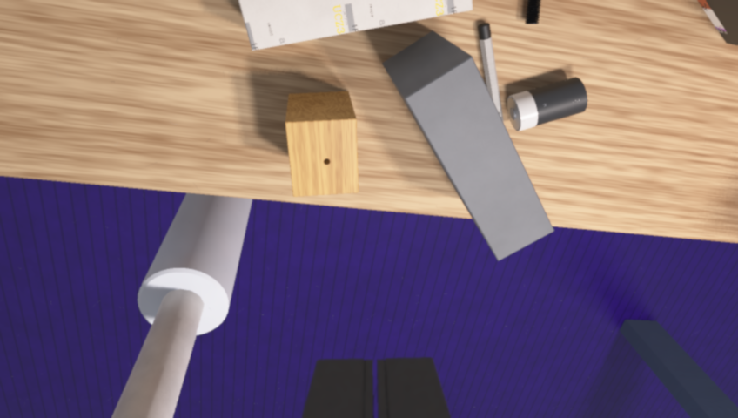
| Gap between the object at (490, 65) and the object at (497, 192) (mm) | 6 millimetres |
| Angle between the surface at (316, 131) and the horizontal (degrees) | 0 deg |
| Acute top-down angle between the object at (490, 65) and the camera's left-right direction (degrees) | 74 deg |
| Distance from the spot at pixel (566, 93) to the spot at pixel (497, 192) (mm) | 128 millimetres |
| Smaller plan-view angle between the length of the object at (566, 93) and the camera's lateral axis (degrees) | 15 deg |
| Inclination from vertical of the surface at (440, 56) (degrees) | 0 deg |
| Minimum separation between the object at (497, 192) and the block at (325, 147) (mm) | 37 millimetres |
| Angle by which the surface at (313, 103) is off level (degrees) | 90 deg |
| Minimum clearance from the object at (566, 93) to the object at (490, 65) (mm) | 6 millimetres |
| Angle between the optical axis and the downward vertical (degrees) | 30 deg |
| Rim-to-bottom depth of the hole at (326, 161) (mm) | 9 millimetres |
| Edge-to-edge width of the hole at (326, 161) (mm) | 5 millimetres |
